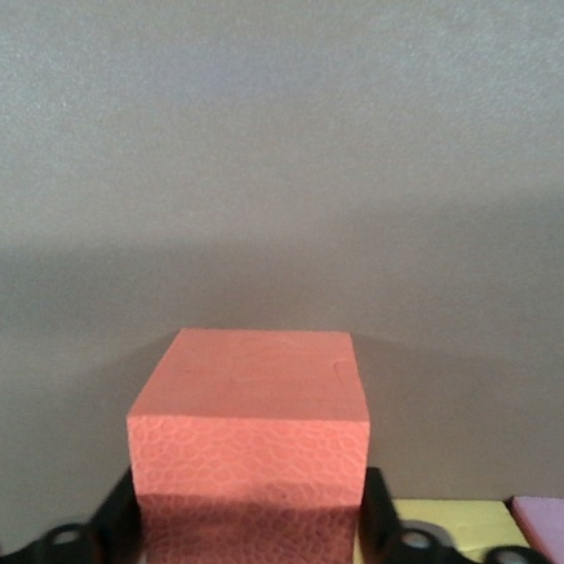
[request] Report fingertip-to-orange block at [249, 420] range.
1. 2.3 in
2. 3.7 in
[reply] 1.
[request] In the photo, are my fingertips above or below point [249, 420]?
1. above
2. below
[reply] 2.
